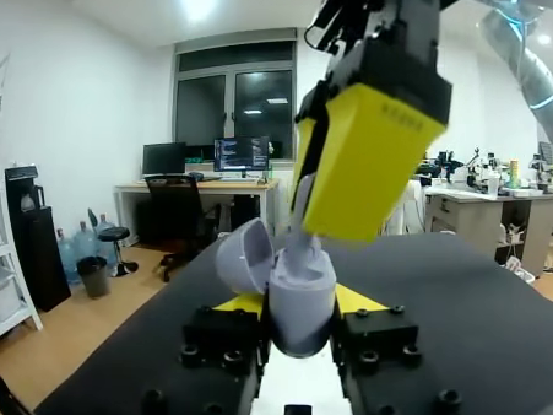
(1) dist the spot at pixel [470, 297] to the spot at pixel [446, 46]?
Options: 10.0 feet | 46.1 feet | 99.1 feet | 21.5 feet
Solution: 10.0 feet
(2) Could you estimate how far the spot at pixel [264, 131] is from the camera?
Options: 5.8 feet | 9.7 feet | 16.4 feet | 27.7 feet
Solution: 9.7 feet
(3) Between the spot at pixel [310, 280] and the spot at pixel [433, 167], which is nearer the lens?
Options: the spot at pixel [433, 167] | the spot at pixel [310, 280]
Solution: the spot at pixel [310, 280]
(4) how far away is the spot at pixel [264, 131] from the spot at pixel [204, 130]
Options: 2.6 feet | 1.3 feet
Solution: 2.6 feet
(5) Out of the spot at pixel [446, 46] and the spot at pixel [204, 130], which is closer in?
Options: the spot at pixel [204, 130] | the spot at pixel [446, 46]
Solution: the spot at pixel [446, 46]
(6) please estimate depth for the spot at pixel [210, 166]
Options: 9.2 feet | 13.9 feet
Solution: 9.2 feet
(7) Does the gap between the lens and the spot at pixel [470, 297] exceed 0.7 feet?
Options: Yes | No
Solution: Yes
